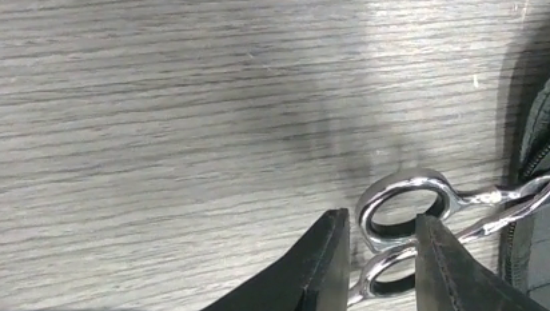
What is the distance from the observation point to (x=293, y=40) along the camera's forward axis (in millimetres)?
136

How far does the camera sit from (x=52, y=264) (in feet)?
0.523

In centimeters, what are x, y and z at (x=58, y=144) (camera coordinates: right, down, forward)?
(-4.7, -0.2, 14.1)

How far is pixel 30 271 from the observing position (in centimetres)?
15.9

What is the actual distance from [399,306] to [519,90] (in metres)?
0.087

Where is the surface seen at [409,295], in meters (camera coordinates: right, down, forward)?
(0.047, 0.049, 0.194)

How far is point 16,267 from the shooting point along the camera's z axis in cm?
15.8

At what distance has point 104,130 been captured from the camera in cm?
14.1

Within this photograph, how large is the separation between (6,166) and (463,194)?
0.122 meters

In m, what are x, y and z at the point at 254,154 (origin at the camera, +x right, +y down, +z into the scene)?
(-0.004, 0.000, 0.152)

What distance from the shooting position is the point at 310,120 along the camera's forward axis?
149mm

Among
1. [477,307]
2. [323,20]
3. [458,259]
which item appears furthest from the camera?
[323,20]

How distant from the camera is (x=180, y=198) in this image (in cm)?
15.5

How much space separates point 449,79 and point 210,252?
81mm

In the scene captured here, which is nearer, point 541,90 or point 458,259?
point 458,259

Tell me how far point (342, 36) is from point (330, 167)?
38 millimetres

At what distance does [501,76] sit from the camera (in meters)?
0.152

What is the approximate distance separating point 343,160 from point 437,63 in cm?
3.7

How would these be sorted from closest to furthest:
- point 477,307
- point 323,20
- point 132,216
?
point 477,307
point 323,20
point 132,216

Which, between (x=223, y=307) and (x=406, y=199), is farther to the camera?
(x=406, y=199)

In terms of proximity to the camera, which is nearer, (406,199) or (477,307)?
(477,307)

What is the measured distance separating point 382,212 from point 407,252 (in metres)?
0.019

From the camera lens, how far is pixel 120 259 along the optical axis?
0.533 ft
